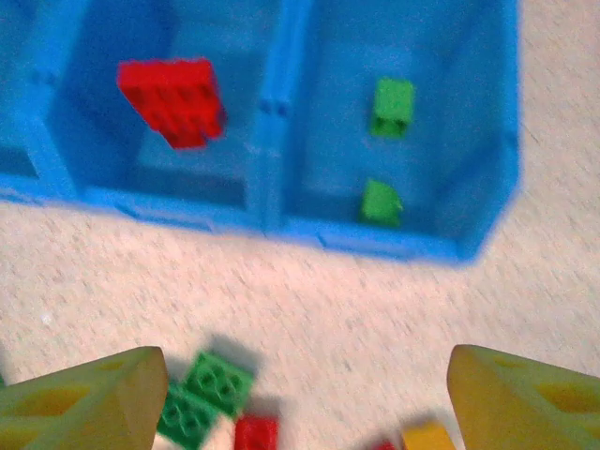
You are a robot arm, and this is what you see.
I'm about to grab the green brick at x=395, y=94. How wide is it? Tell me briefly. Width-wise, the green brick at x=395, y=94 comes in at 33 mm.
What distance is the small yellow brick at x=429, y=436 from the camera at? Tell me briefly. The camera sees the small yellow brick at x=429, y=436 at a depth of 264 mm.
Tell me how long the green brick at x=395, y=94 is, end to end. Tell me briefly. The longest measurement of the green brick at x=395, y=94 is around 47 mm.
